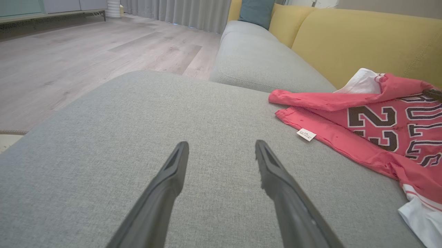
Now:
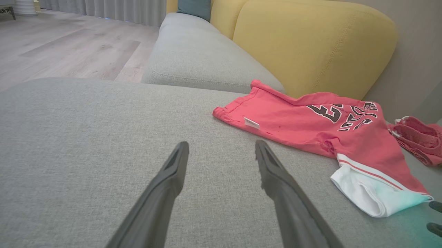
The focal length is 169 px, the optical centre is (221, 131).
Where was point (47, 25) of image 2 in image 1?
[129, 27]
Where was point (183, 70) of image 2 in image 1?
[248, 74]
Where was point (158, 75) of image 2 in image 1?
[226, 77]
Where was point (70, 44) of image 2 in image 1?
[145, 44]
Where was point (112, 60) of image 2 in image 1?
[178, 60]
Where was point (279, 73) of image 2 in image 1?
[341, 85]
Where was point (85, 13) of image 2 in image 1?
[157, 18]
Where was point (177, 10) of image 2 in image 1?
[238, 18]
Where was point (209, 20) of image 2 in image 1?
[268, 29]
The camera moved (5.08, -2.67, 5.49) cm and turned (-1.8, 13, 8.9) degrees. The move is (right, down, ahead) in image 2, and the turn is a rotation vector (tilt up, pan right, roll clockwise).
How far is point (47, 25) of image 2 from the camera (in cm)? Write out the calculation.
Same point in image 1: (129, 27)
Lens distortion: too large to triangulate
Depth by eye ≈ 182.1 cm
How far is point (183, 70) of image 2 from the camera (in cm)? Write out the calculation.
Same point in image 1: (248, 74)
Lens distortion: small
With the camera's turn undone = (248, 74) rotated by (1.8, -13, -8.9) degrees = (200, 68)
Parallax in x = 200 − 183 = 17 px
Pixels from centre = 200 − 221 = -21 px
Depth = (focal length × move right − pixels from centre × move ahead) / parallax = (169 × 5.08 − (-21) × 5.49) / 17 = (858.52 − (-115.29)) / 17 = 973.81 / 17 = 57.3 cm
